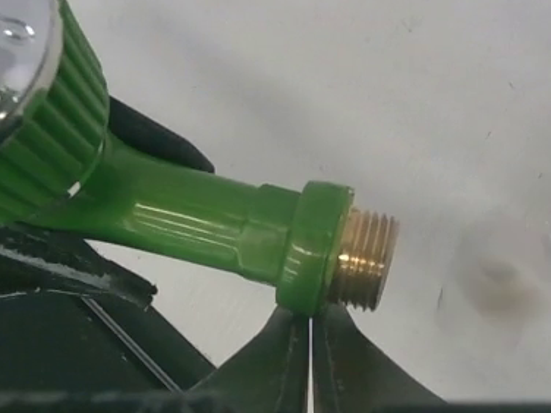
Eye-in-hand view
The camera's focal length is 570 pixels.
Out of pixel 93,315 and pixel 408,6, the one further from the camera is pixel 93,315.
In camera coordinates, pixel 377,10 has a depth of 32.4 cm.
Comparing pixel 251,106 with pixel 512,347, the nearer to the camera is pixel 512,347.
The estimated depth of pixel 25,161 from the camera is 8.0 cm.
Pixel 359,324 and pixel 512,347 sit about 7.9 cm from each other.
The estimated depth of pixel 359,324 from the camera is 30.5 cm.
